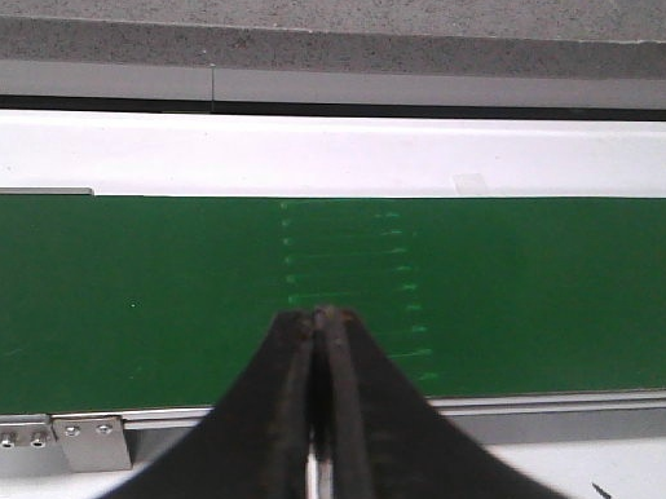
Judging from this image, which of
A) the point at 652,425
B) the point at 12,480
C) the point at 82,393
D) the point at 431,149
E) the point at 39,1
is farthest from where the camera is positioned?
the point at 431,149

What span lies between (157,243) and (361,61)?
10.16 inches

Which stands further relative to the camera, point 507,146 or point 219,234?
point 507,146

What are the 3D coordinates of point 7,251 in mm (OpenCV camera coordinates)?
(-194, 1, 376)

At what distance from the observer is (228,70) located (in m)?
0.542

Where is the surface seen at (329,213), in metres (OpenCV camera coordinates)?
(-0.003, -0.024, 0.428)

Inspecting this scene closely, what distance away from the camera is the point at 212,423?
0.075 metres

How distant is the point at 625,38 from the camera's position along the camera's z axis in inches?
21.85

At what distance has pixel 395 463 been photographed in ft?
0.217

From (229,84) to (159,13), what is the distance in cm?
8.5

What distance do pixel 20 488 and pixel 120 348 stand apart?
0.101m

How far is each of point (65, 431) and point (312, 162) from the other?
0.305 meters

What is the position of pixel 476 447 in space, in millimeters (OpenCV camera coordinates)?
(15, 21, 71)

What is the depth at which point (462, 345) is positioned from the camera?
37.9 centimetres

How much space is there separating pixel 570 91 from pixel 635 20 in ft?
0.260

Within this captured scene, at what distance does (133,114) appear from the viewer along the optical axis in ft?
1.834

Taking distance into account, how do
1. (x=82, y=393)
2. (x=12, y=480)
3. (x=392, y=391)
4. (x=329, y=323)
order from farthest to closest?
(x=12, y=480) → (x=82, y=393) → (x=329, y=323) → (x=392, y=391)

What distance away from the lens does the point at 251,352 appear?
35.8cm

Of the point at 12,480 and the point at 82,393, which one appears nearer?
the point at 82,393

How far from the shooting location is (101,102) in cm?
56.0

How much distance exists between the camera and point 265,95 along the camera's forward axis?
0.573 m

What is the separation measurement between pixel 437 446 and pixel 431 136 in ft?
1.791

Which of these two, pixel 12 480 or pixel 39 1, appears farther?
pixel 39 1
